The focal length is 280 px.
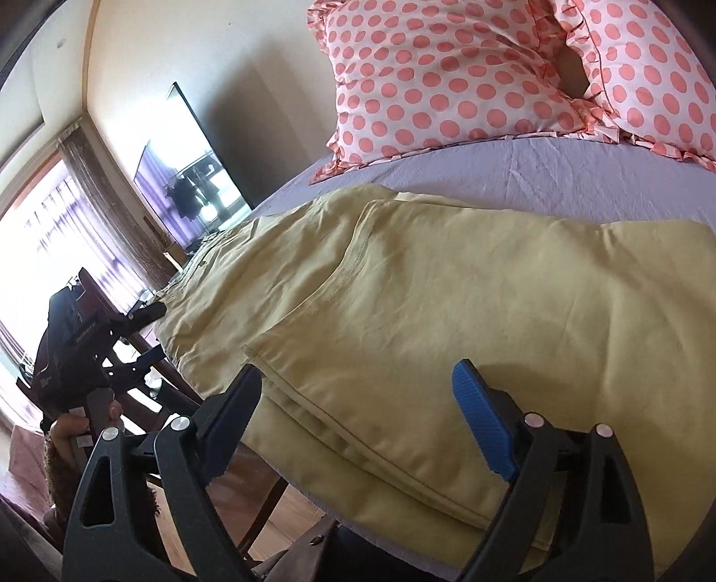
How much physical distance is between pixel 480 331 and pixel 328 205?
217 millimetres

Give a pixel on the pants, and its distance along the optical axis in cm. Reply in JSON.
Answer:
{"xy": [448, 291], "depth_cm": 16.0}

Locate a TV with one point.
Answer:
(193, 179)

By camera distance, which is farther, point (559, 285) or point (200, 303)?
point (200, 303)

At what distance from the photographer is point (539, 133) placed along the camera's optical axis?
0.270 meters

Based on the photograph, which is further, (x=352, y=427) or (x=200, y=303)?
(x=200, y=303)

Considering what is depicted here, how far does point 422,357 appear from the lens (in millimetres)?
136

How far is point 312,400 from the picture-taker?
5.26 inches

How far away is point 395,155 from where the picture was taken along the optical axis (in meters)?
0.397

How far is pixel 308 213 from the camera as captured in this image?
0.310m

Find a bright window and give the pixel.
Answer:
[40, 251]

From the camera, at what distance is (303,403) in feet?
0.438

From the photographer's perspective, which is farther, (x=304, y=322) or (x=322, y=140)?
(x=322, y=140)

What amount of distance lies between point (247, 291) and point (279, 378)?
0.430 feet

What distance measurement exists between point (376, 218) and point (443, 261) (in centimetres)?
8.0

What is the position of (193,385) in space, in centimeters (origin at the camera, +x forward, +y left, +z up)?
(19.1, 13.6, -7.8)

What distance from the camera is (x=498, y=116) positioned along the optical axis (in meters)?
0.282

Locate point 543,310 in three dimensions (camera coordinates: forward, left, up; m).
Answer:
(0.121, -0.098, -0.010)

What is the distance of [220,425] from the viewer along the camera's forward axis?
0.073 metres

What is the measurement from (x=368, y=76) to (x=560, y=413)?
19.84 inches
